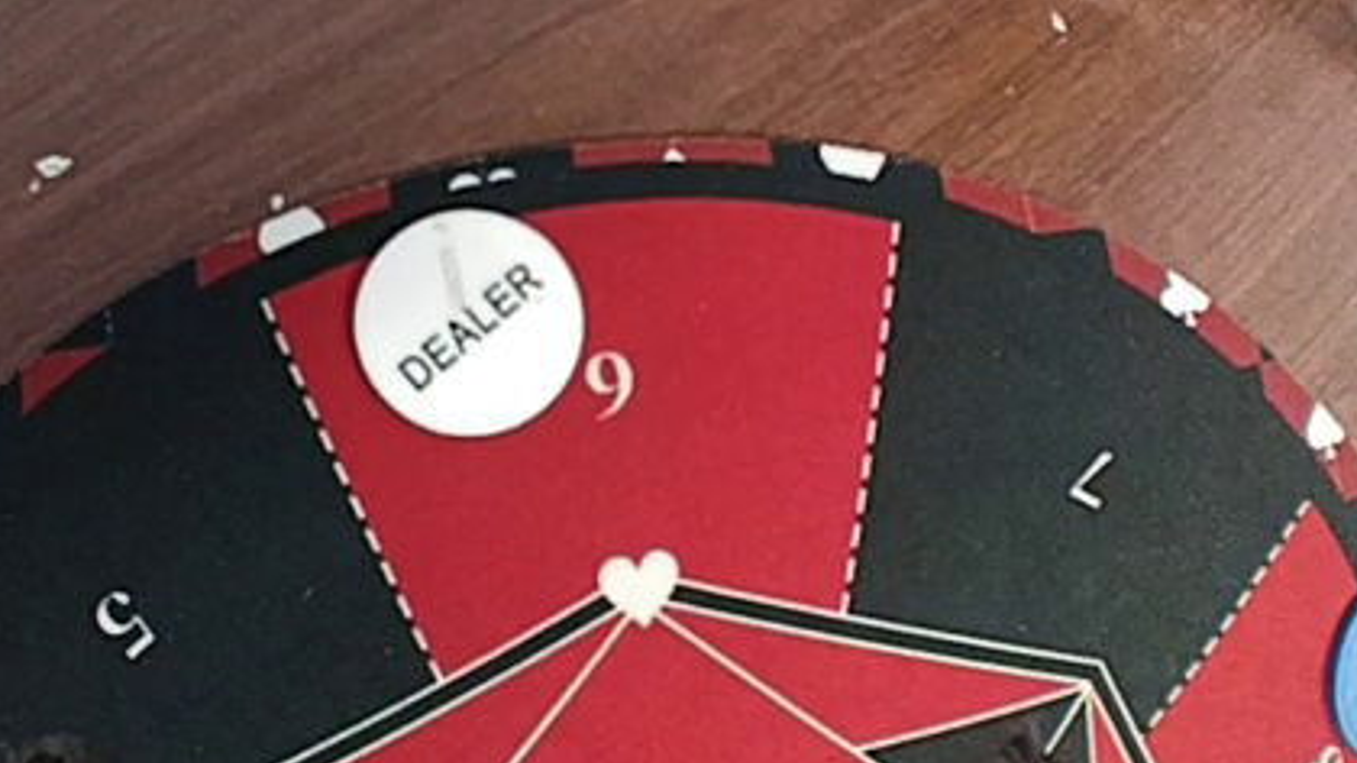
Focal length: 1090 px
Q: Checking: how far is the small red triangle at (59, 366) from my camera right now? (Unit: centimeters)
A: 22cm
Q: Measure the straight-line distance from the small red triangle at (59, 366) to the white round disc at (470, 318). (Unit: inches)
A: 4in
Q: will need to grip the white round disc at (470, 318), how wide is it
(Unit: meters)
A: 0.05m
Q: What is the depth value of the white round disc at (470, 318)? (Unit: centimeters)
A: 23cm
